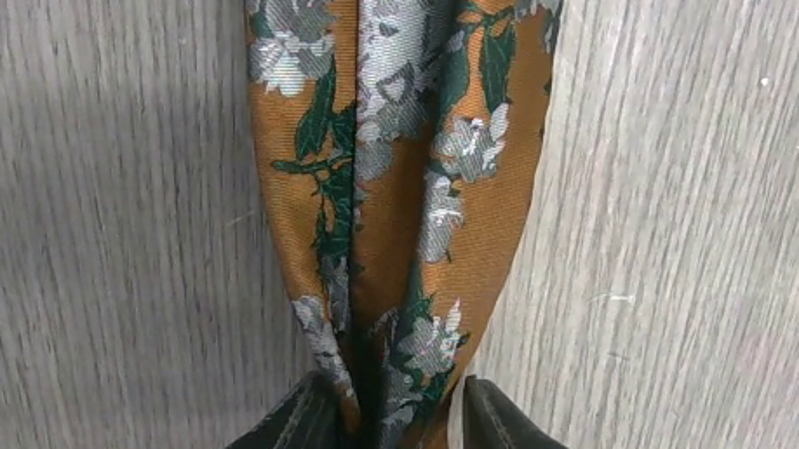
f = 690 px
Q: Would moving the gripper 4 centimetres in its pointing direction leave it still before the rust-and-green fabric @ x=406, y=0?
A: no
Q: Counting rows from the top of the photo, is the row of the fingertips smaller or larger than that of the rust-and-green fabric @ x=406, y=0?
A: larger
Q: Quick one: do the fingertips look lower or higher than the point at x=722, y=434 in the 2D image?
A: higher
